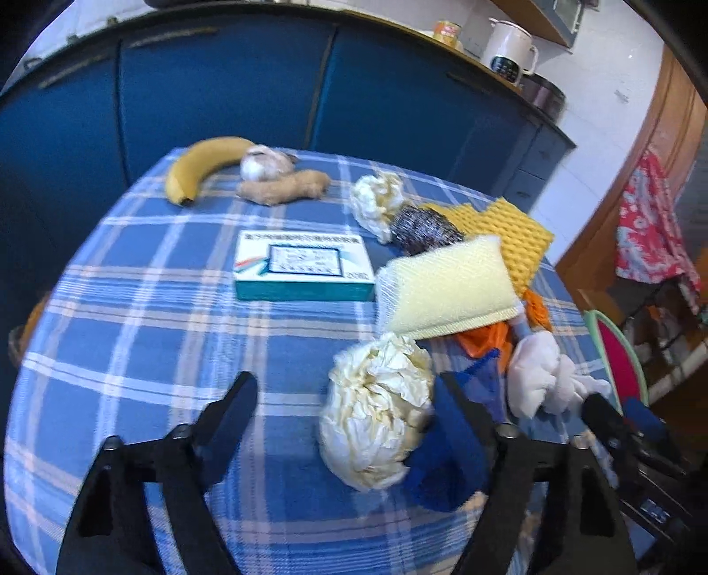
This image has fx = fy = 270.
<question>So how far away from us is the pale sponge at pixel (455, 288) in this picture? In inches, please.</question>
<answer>About 5.9 in.</answer>
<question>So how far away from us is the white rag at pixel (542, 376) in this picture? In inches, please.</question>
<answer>About 5.8 in.</answer>
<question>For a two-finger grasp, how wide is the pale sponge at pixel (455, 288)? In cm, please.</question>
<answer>Somewhere near 5.2 cm.</answer>
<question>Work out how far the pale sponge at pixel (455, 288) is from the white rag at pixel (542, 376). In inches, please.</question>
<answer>About 3.6 in.</answer>
